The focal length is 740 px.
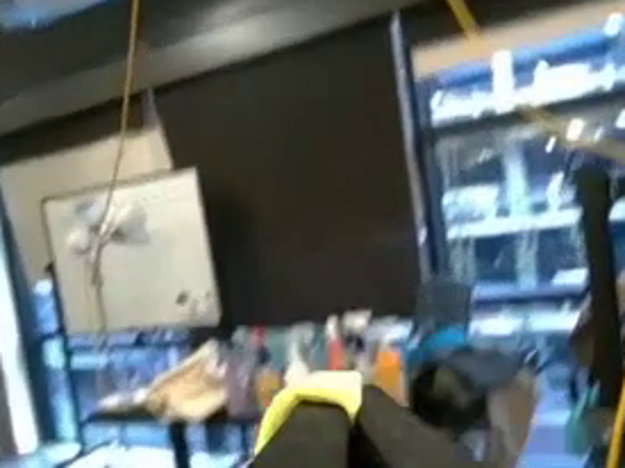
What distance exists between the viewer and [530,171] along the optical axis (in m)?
3.018

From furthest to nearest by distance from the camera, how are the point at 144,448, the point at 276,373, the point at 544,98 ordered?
the point at 144,448
the point at 544,98
the point at 276,373

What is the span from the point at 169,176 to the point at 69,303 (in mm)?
946

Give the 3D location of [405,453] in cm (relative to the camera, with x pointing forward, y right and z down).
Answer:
(7.9, 1.0, 2.4)

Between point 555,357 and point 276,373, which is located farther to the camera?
point 555,357

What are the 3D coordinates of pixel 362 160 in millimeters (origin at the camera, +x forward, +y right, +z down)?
(3268, 212, -315)

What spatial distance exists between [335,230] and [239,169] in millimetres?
558

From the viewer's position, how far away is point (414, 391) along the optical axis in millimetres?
2101

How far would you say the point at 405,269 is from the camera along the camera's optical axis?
324.4 centimetres

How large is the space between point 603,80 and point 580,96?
0.095 meters

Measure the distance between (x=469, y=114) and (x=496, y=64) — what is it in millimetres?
217

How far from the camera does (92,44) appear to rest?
12.455 ft

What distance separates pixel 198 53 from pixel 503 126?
144.6cm

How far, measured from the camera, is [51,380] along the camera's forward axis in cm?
427.4

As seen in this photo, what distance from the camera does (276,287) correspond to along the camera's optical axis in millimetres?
3502

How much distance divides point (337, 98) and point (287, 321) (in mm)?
1048

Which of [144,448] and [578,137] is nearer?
[578,137]

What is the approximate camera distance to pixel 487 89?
305.9 cm

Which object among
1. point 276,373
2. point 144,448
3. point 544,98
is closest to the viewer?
point 276,373

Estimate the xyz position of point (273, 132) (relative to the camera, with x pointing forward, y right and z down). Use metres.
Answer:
(3.433, -0.183, -0.458)

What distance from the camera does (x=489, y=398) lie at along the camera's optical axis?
6.509 feet

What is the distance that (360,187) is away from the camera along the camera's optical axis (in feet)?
10.781

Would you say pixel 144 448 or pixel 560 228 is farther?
pixel 144 448
